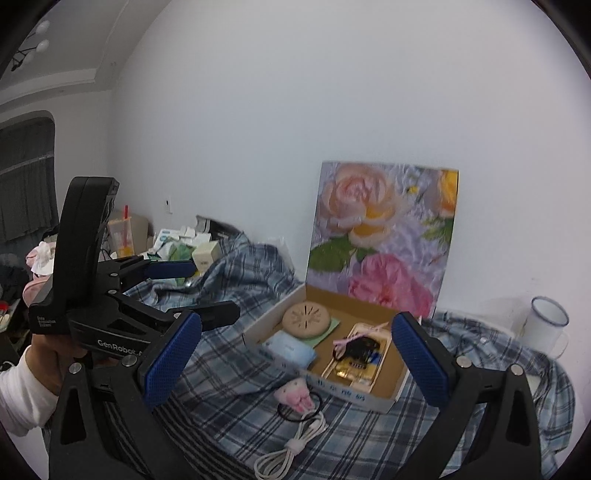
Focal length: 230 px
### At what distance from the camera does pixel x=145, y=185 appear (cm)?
Pixel x=145, y=185 sits about 114.4 centimeters away.

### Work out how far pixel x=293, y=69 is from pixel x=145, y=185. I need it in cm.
It comes to 114.2 centimeters.

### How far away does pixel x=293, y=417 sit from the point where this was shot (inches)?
It's 8.7 inches away.

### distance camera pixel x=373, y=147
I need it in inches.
16.4 inches.

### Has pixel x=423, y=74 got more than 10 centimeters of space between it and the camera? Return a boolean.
true

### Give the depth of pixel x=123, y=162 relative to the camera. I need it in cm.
Roughly 141.9 centimeters from the viewpoint.

